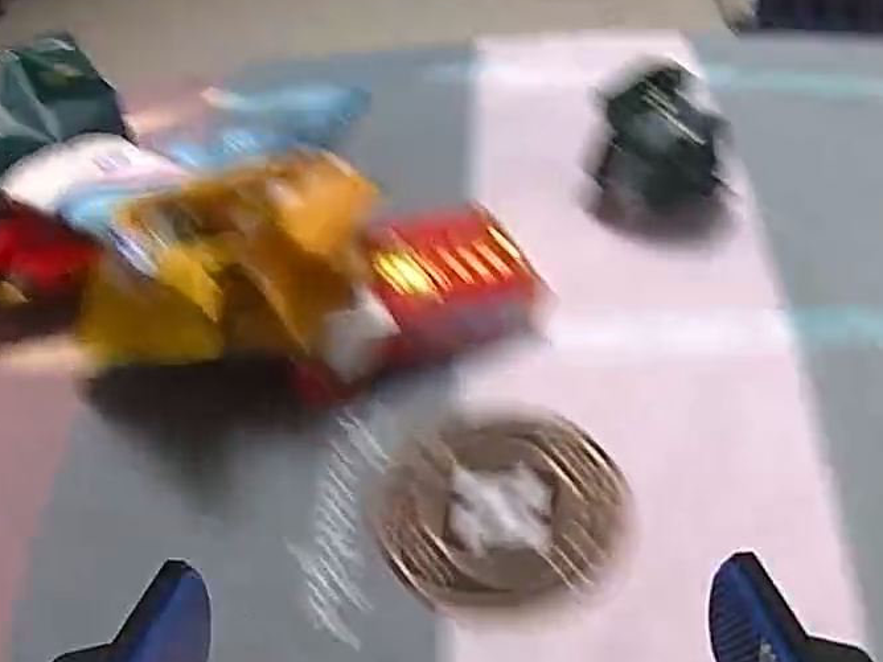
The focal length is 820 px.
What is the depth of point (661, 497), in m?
0.268
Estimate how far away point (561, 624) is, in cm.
24.1
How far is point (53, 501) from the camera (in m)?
0.284
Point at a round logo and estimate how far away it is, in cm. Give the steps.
Pixel: (502, 512)
Opposite edges: (378, 514), (624, 508)
Size in the image = sqrt((624 - 378)^2 + (514 - 508)^2) = 246 px
Real size ≈ 8.3 cm
Distance = focal length * real size / size in the image = 820 * 8.3 / 246 = 27.7 cm
